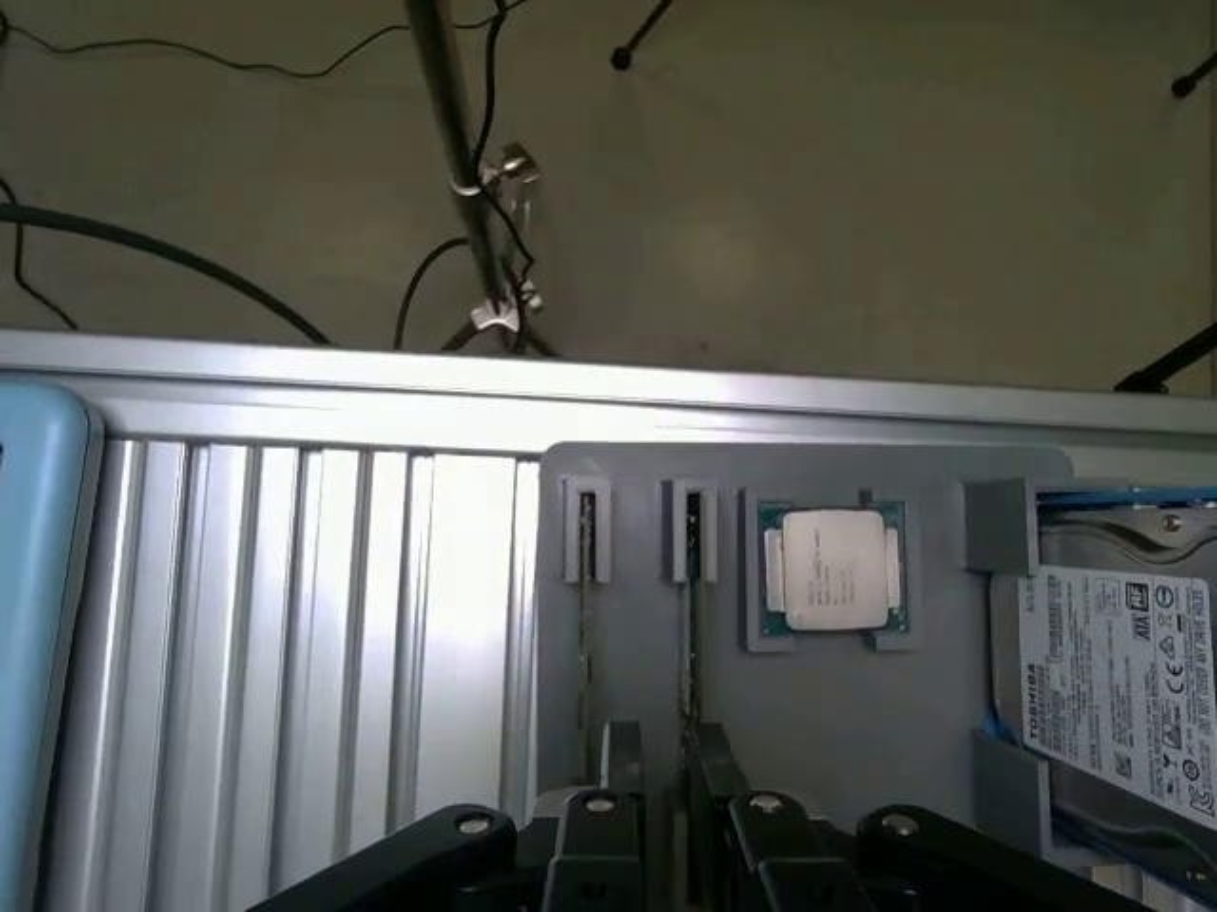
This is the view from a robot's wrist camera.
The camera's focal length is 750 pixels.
Question: Given the loose processor and the hard drive, return the one closer to the camera.
Answer: the hard drive

Question: Tell me how wide the loose processor is.
Answer: 50 millimeters

Question: Next, the distance between the ram near (689,637) and the hard drive near (1122,675).
Answer: 130 millimeters

Question: Tell me the distance from the camera to the grey holder tray.
Answer: 275 millimeters

